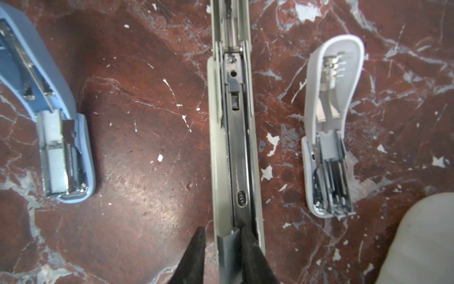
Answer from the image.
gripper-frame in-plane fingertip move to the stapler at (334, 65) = right by 6.8 centimeters and up by 8.3 centimeters
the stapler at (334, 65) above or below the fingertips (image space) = above
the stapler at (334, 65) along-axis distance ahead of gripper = 4.0 centimeters
